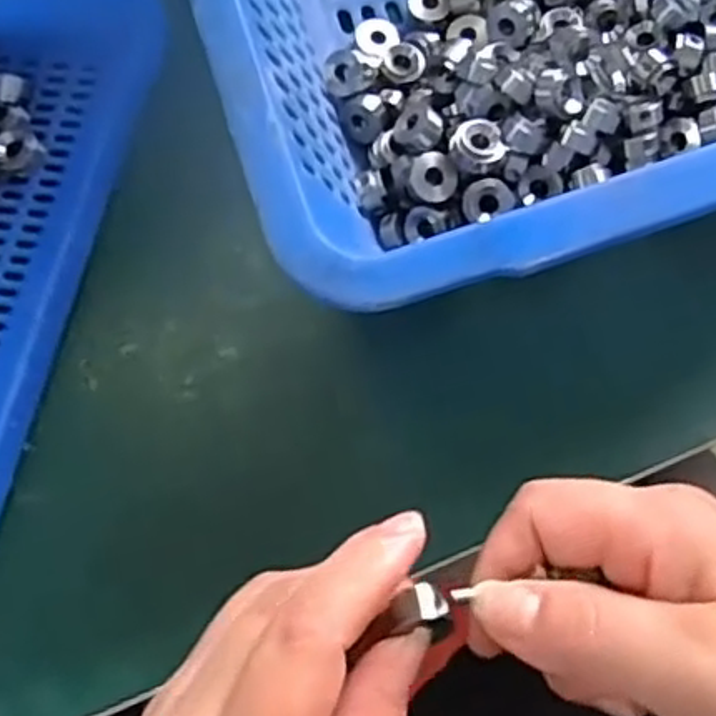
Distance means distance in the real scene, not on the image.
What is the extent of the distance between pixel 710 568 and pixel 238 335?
21.4 cm

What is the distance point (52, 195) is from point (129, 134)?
41mm

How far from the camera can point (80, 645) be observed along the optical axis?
38.0 cm

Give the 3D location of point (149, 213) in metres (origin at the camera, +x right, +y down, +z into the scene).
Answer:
(-0.088, -0.063, 0.418)

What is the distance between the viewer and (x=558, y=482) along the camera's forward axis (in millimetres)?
279

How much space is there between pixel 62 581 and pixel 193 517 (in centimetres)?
5.2

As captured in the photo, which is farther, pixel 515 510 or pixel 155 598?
pixel 155 598

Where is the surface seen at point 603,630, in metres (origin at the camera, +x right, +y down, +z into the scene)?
(0.066, 0.070, 0.259)

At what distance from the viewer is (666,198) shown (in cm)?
29.2

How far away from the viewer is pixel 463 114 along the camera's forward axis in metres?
0.378

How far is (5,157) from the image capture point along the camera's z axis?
41.7cm

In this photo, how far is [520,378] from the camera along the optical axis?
385mm

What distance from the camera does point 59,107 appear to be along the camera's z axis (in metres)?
0.430

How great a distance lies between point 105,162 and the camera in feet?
1.371

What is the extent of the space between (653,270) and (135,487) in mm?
223

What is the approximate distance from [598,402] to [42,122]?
269mm

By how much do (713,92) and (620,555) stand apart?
207 mm

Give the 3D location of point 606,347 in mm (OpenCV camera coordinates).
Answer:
(101, -5, 381)

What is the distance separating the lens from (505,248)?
0.969 feet
